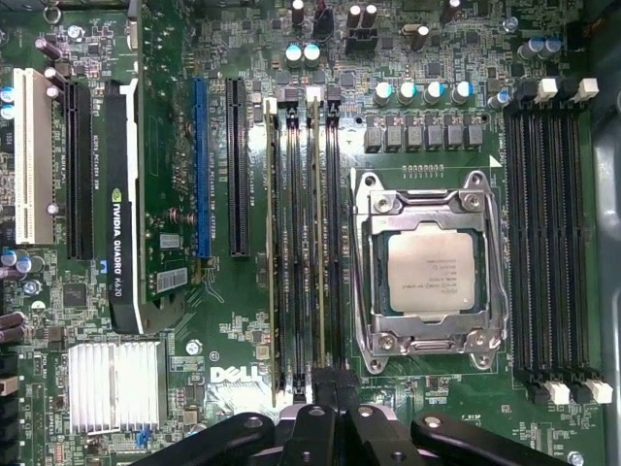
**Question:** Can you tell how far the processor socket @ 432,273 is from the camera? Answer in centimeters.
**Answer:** 19.2

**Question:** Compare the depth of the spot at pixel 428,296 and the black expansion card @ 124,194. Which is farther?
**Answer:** spot at pixel 428,296

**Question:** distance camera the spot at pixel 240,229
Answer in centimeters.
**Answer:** 19.2

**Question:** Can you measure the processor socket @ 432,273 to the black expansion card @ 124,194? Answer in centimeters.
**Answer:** 14.2

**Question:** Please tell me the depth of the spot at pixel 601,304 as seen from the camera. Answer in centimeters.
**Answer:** 19.8

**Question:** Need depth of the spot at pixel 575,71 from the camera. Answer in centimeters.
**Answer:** 20.3

